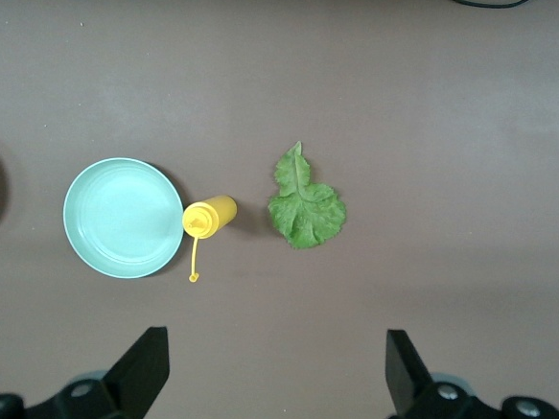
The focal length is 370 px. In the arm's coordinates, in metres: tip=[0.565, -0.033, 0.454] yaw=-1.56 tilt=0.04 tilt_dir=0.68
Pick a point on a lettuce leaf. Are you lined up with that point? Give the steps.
Lettuce leaf: at (308, 211)
Spot straight below the gripper: (303, 216)
Gap right in the image ≈ 0.008 m
Gap up in the image ≈ 0.009 m
Image right, in the arm's axes = (cos(yaw), sin(yaw)) = (cos(-1.56), sin(-1.56)) = (0.011, -1.000)
Image up, in the arm's axes = (-sin(yaw), cos(yaw)) = (1.000, 0.011)
Move = gap right × image right + gap up × image up = 0.008 × (0.011, -1.000) + 0.009 × (1.000, 0.011) = (0.009, -0.008) m
Target = tip + move = (0.565, -0.033) + (0.009, -0.008) = (0.574, -0.041) m
Length of the move = √(0.009² + (-0.008)²) = 0.012 m
Lined up (within 0.02 m)? 0.012 < 0.02, so yes
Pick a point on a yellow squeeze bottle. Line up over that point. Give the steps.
Yellow squeeze bottle: at (203, 218)
Spot straight below the gripper: (303, 216)
Gap right in the image ≈ -0.122 m
Gap up in the image ≈ 0.017 m
Image right, in the arm's axes = (cos(yaw), sin(yaw)) = (cos(-1.56), sin(-1.56)) = (0.011, -1.000)
Image up, in the arm's axes = (-sin(yaw), cos(yaw)) = (1.000, 0.011)
Move = gap right × image right + gap up × image up = -0.122 × (0.011, -1.000) + 0.017 × (1.000, 0.011) = (0.016, 0.122) m
Target = tip + move = (0.565, -0.033) + (0.016, 0.122) = (0.581, 0.089) m
Length of the move = √(0.016² + 0.122²) = 0.123 m
Lined up before moving (within 0.02 m)? 0.123 ≥ 0.02, so no
